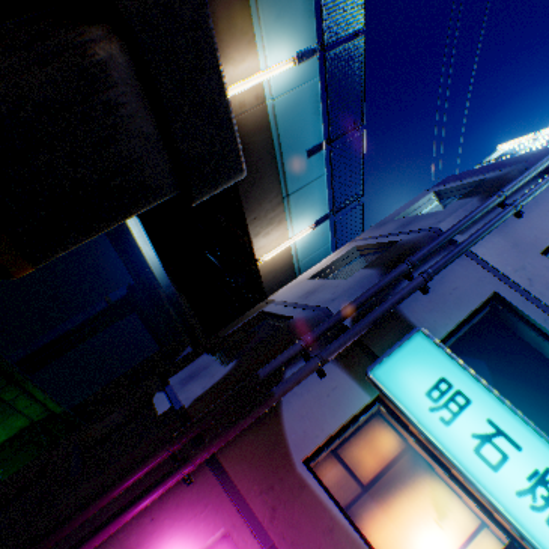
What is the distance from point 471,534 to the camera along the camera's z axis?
23.0 ft

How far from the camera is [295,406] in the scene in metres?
7.94

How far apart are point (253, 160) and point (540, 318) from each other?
6.77 meters

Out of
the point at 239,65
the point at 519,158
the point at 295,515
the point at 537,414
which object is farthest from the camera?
the point at 519,158

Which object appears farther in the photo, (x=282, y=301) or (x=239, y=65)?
(x=282, y=301)

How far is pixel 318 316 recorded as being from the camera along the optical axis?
889cm

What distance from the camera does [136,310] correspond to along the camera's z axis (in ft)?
178

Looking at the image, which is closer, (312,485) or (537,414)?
(312,485)

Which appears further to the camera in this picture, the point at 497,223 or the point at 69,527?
the point at 497,223

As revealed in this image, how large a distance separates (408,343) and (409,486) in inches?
87.6

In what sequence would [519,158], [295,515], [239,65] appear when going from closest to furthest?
[295,515], [239,65], [519,158]

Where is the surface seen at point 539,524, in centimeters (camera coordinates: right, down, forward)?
(358, 335, 632)

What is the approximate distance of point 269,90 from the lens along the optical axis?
992cm

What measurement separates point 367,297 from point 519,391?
10.2ft

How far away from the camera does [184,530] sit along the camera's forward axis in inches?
281

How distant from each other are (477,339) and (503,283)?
3.81 feet

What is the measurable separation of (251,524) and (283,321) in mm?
4149

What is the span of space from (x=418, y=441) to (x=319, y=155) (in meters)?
7.37

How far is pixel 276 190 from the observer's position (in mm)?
11948

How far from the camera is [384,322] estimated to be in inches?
339

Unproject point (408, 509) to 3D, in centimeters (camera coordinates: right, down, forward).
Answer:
(207, 355, 735)

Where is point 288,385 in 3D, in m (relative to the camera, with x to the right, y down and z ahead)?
(0.25, 1.75, 7.78)

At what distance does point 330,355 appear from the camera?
8.01 meters
